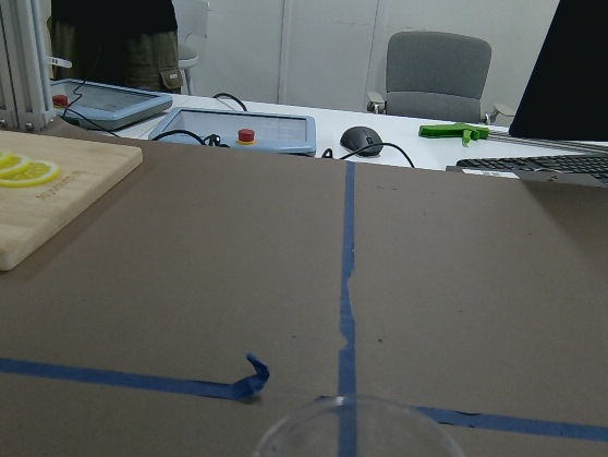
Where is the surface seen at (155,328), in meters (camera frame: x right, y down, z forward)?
(-0.093, 0.063, 0.315)

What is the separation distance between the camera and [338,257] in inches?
16.25

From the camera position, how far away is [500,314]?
0.361 meters

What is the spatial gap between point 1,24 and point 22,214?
29.0 cm

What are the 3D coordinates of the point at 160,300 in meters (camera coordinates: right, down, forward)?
(-0.097, 0.049, 0.342)

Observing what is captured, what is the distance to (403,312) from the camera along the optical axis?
35.3 centimetres

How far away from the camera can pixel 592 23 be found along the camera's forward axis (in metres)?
0.589

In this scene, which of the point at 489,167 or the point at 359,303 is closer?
the point at 359,303

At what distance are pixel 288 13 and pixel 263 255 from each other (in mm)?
2190

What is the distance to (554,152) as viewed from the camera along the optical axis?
109.3cm

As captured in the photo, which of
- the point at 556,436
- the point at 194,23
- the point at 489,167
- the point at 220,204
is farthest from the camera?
the point at 194,23

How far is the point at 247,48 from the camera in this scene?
242.0cm

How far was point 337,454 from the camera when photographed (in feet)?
0.753

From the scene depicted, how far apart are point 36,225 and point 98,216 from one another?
0.211ft

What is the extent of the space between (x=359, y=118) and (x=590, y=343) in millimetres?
965

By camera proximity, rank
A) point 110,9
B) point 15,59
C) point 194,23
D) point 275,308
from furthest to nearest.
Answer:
point 194,23 > point 110,9 > point 15,59 > point 275,308

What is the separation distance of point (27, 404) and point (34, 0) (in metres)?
0.483

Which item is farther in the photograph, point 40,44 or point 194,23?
point 194,23

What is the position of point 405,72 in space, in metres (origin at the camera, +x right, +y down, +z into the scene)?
(0.441, -0.675, 2.186)

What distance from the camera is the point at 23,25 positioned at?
21.83 inches

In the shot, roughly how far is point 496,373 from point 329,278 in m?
0.135

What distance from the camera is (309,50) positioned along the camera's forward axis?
2.415 m
